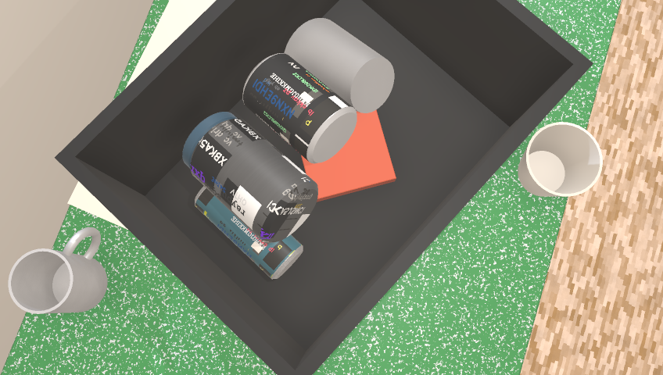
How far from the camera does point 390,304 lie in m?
0.772

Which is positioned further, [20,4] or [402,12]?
[20,4]

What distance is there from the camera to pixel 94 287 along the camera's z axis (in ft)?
2.418

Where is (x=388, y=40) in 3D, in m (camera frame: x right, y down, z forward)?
(0.074, -0.190, 0.827)

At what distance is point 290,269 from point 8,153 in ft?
2.310

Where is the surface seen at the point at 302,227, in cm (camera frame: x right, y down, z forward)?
(-3.6, 4.9, 78.5)

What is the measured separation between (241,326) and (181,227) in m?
0.265

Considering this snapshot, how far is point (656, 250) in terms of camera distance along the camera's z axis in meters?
1.662

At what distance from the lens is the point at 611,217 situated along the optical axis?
1.678 meters

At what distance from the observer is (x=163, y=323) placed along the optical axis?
0.769m

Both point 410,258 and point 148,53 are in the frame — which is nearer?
point 410,258

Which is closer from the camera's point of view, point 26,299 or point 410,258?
point 410,258

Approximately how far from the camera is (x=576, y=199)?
5.533ft

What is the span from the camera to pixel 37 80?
1204 mm

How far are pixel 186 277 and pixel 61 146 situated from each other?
3.098 feet

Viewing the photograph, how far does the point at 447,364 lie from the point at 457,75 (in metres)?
0.352

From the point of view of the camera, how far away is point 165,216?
2.553 ft
